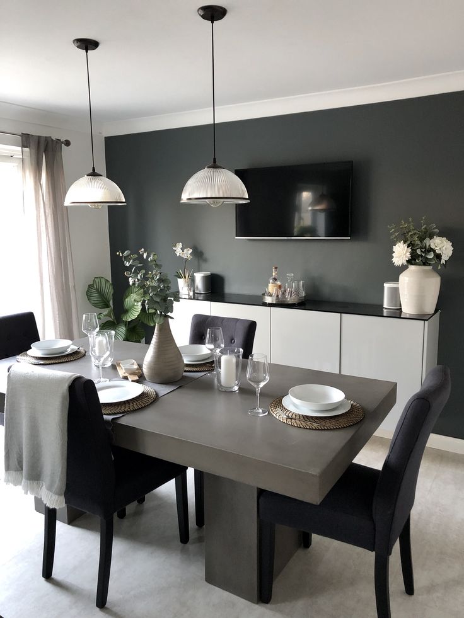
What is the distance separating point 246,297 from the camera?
4277 millimetres

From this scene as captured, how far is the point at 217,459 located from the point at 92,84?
281cm

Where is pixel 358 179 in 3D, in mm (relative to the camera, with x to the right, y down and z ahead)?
(927, -947, 3756)

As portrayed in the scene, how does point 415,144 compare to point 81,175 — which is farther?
point 81,175

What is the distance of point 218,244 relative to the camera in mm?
4488

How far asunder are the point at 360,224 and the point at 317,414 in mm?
2199

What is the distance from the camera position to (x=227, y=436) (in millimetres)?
1812

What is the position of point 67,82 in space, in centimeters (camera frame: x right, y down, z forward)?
(-109, -151, 340)

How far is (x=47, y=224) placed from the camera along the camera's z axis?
4.36 meters

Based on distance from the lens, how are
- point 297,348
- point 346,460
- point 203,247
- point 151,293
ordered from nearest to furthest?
point 346,460 < point 151,293 < point 297,348 < point 203,247

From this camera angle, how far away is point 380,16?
7.65 feet

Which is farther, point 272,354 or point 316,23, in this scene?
point 272,354

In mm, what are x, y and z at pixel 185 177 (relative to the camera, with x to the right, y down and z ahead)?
(-419, -1171, 4574)

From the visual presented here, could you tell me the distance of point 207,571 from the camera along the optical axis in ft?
7.28

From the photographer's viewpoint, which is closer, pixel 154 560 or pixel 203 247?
pixel 154 560

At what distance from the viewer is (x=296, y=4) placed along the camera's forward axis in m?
2.20

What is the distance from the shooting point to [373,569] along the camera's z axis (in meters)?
2.33

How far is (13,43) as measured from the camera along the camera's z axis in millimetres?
2633

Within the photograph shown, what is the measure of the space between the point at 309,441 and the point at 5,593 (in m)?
1.52

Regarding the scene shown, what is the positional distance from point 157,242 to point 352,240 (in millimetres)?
1896

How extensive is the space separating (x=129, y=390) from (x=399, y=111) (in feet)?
8.75

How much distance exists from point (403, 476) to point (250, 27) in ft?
6.89

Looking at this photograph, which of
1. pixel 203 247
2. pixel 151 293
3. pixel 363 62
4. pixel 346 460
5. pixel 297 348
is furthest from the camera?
pixel 203 247
